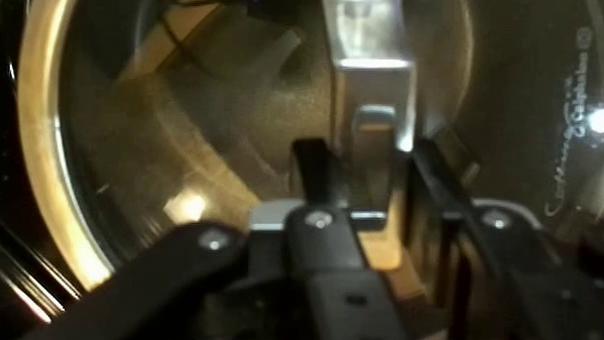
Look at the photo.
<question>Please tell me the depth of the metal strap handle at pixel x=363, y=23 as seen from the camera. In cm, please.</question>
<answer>16.1 centimetres.</answer>
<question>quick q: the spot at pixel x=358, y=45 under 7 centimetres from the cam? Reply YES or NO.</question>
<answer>NO.</answer>
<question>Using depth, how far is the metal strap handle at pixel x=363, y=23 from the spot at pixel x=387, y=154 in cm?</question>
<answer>2.9 centimetres.</answer>
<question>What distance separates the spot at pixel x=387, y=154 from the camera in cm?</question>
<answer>16.0 centimetres.</answer>
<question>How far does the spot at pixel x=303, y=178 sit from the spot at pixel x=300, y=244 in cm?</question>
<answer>3.2 centimetres.</answer>
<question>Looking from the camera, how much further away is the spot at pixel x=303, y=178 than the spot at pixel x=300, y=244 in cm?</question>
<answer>3.0 centimetres.</answer>
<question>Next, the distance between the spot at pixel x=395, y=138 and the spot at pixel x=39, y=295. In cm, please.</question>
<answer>27.8 centimetres.</answer>
